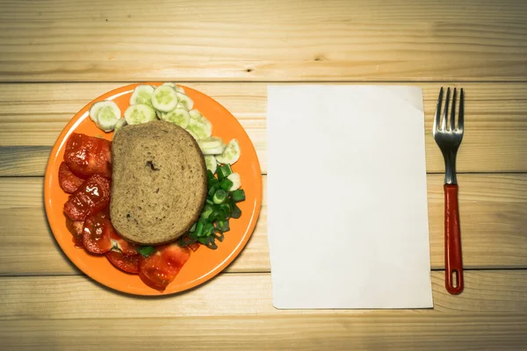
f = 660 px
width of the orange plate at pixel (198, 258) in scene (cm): 19.8
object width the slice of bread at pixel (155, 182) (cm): 8.5
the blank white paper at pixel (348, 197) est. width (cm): 15.6
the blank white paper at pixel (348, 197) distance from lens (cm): 66.1
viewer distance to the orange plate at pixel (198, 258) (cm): 61.4
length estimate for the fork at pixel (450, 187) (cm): 20.1
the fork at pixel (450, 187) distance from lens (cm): 65.2
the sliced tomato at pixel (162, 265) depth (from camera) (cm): 59.9
